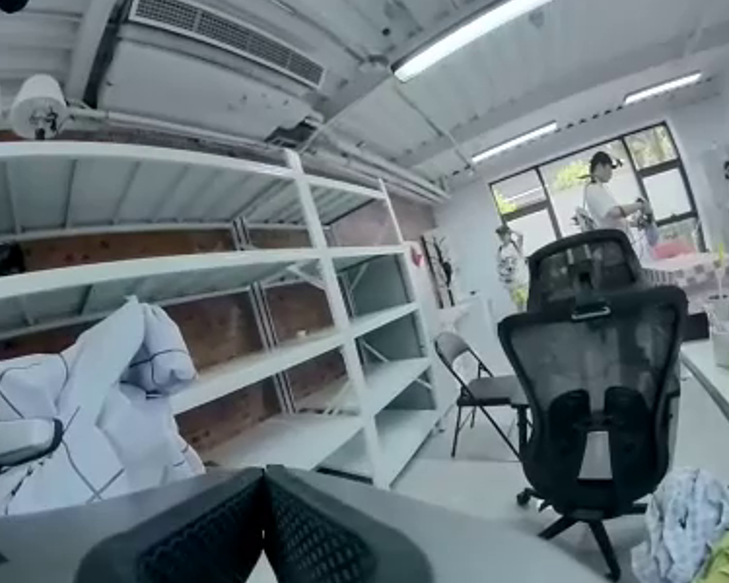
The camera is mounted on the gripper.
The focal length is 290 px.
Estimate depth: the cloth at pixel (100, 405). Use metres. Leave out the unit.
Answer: 0.155
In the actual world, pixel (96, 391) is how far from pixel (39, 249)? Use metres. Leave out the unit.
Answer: 1.345
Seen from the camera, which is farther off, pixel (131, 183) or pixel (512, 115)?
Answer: pixel (512, 115)
